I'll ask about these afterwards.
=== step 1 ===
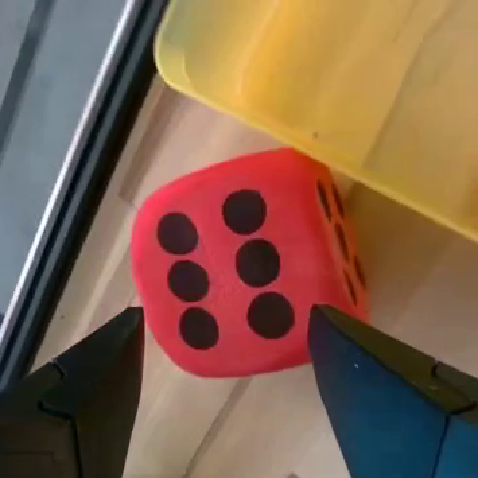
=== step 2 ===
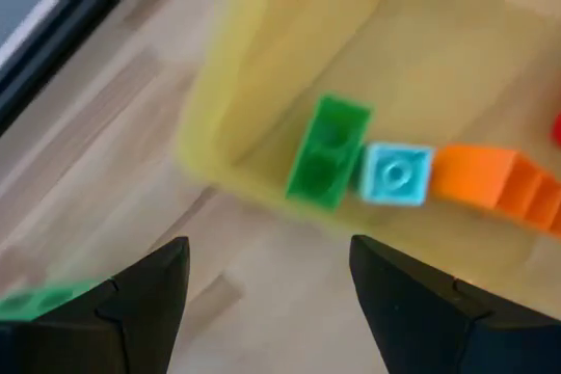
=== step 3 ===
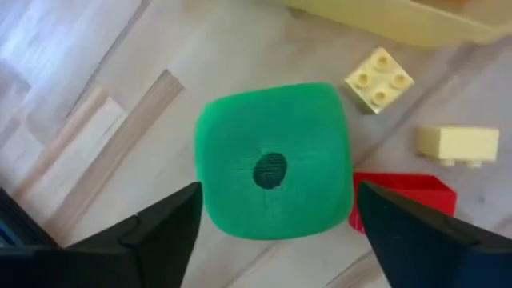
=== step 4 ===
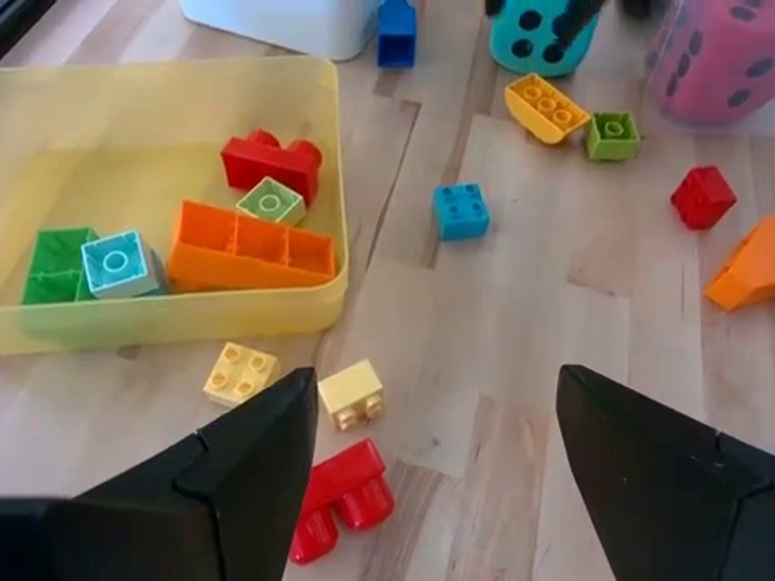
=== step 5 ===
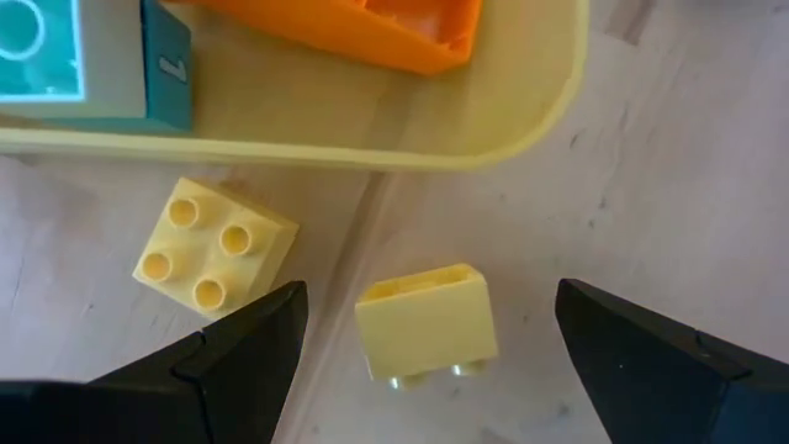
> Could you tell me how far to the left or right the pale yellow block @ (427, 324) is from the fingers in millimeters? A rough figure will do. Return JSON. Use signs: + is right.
{"right_mm": -3}
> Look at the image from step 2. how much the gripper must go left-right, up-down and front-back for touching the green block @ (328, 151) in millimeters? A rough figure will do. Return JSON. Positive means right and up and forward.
{"right_mm": 41, "up_mm": 9, "forward_mm": 100}
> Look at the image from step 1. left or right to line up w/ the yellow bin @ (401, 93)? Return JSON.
{"value": "right"}
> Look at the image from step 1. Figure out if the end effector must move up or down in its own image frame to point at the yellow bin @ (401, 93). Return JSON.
{"value": "up"}
